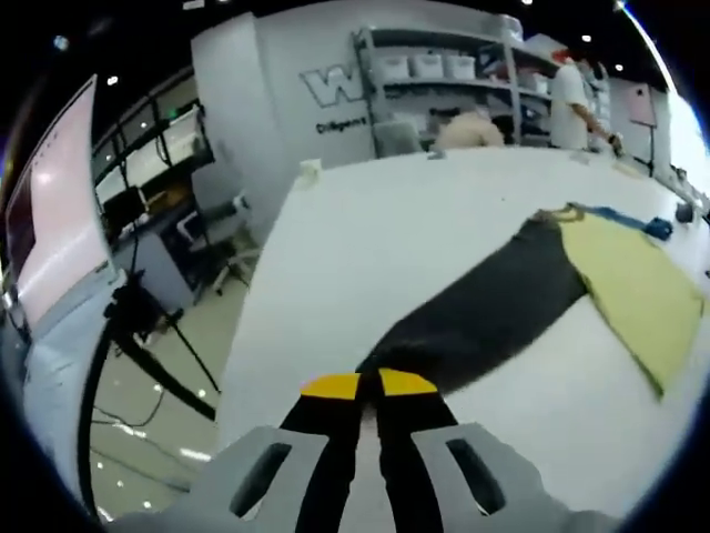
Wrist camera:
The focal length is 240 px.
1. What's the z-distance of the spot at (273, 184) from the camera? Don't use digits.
eighty-two inches
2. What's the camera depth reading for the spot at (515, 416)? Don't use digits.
five inches
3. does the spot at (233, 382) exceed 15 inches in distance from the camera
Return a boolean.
false
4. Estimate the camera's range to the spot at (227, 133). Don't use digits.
sixty-six inches
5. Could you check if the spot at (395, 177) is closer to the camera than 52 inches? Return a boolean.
true
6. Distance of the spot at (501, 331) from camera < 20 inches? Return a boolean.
true
